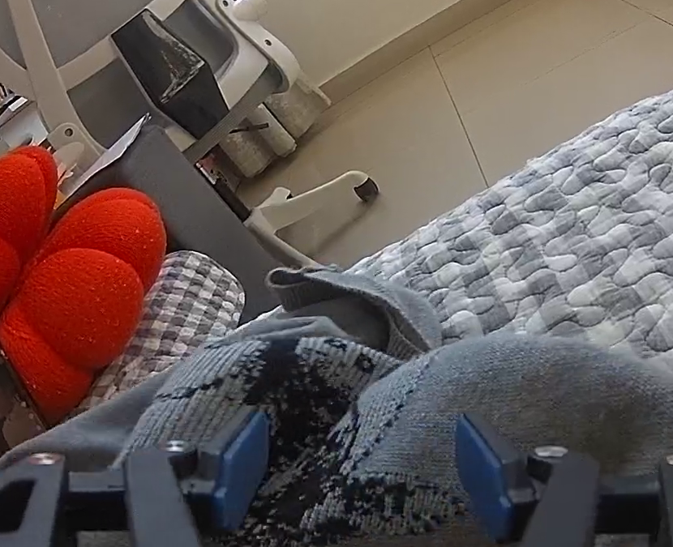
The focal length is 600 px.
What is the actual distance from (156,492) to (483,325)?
0.250m

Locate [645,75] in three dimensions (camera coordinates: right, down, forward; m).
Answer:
(0.664, -0.429, 1.128)

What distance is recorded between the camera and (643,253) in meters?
0.271

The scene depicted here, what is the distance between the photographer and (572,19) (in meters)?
1.546

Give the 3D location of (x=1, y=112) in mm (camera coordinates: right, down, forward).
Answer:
(-791, -378, 1225)

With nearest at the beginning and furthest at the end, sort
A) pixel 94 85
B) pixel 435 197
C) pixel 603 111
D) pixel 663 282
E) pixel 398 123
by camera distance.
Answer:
pixel 663 282 < pixel 94 85 < pixel 603 111 < pixel 435 197 < pixel 398 123

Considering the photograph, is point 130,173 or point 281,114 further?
point 281,114

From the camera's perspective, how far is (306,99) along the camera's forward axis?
2.079 meters

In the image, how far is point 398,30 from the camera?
2.098 m

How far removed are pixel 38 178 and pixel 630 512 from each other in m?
0.731

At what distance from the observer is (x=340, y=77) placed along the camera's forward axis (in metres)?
2.159

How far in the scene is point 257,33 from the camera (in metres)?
1.150

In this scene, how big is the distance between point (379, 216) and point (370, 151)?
14.55 inches

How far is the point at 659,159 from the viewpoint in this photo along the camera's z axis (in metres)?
0.309

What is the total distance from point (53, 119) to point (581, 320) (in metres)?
1.006

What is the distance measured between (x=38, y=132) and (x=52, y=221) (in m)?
0.411

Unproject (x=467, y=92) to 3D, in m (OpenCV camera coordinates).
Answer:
(0.361, -0.504, 1.598)

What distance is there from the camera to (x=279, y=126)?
203.5cm

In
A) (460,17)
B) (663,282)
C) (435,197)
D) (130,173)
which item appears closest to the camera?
(663,282)

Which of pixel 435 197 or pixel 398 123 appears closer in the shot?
pixel 435 197

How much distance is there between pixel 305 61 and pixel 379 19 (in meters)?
0.318

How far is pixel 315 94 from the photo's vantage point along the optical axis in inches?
81.90

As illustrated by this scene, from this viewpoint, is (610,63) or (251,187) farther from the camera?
(251,187)
